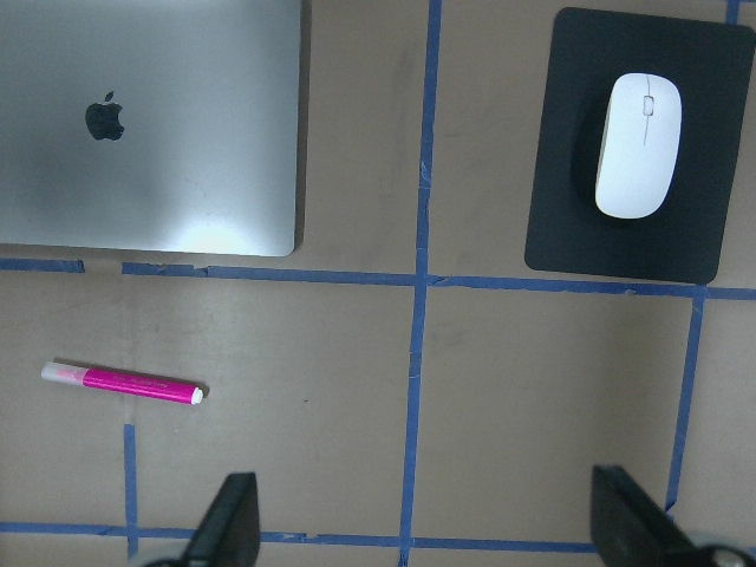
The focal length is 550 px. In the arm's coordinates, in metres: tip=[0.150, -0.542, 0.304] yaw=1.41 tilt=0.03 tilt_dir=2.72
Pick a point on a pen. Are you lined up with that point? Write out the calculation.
Pen: pixel (122, 382)
Going straight down, the gripper lands at: (392, 323)
Gap right in the image: about -0.231 m
Gap up in the image: about -0.044 m
Image right, in the arm's axes = (cos(yaw), sin(yaw)) = (cos(1.41), sin(1.41)) = (0.160, 0.987)
Image up, in the arm's axes = (-sin(yaw), cos(yaw)) = (-0.987, 0.160)
Move = gap right * image right + gap up * image up = -0.231 * (0.160, 0.987) + (-0.044) * (-0.987, 0.160) = (0.006, -0.235) m
New position = tip + move = (0.150, -0.542) + (0.006, -0.235) = (0.156, -0.777) m
Length of the move = sqrt(0.006^2 + (-0.235)^2) = 0.235 m
Lined up (within 0.02 m)? 0.235 >= 0.02, so no
